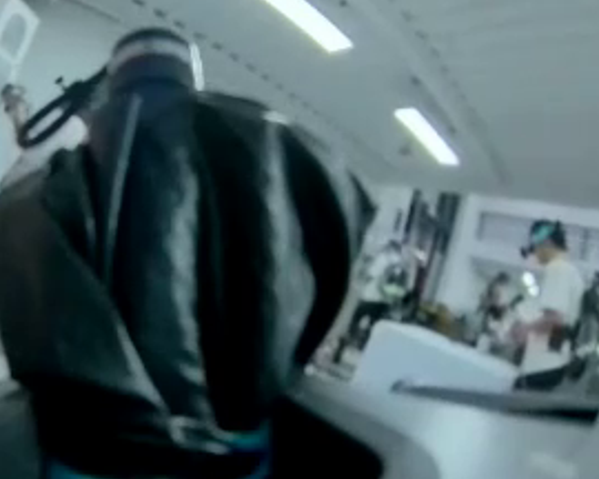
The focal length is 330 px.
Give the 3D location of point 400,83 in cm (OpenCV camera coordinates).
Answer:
(105.1, -146.4, 325.4)

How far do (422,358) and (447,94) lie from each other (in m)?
2.242

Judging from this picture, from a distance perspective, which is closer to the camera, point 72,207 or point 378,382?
point 72,207

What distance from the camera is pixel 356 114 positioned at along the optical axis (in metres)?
4.194

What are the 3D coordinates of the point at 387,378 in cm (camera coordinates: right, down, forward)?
(55.2, 81.3, 207.7)

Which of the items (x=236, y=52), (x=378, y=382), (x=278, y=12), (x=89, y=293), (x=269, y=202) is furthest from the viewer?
(x=236, y=52)

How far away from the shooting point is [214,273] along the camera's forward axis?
3.05 inches

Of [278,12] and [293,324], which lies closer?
[293,324]

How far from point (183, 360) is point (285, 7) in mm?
2385

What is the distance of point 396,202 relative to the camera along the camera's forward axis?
6.175 meters

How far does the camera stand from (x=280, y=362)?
7.7 cm

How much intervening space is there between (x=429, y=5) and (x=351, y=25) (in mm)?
633

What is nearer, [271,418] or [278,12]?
[271,418]

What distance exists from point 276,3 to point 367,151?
349.4 centimetres

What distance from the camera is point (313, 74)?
11.365 ft

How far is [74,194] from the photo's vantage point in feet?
0.212

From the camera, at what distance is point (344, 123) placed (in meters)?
4.531

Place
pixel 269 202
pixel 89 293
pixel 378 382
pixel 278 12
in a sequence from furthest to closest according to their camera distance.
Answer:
pixel 278 12, pixel 378 382, pixel 269 202, pixel 89 293

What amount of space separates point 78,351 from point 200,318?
2.9 cm

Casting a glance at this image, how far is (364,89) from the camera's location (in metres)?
3.558

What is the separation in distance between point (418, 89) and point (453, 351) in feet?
7.964

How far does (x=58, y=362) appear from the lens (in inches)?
2.24

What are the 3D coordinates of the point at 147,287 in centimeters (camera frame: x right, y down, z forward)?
(-3.2, 1.1, 6.8)
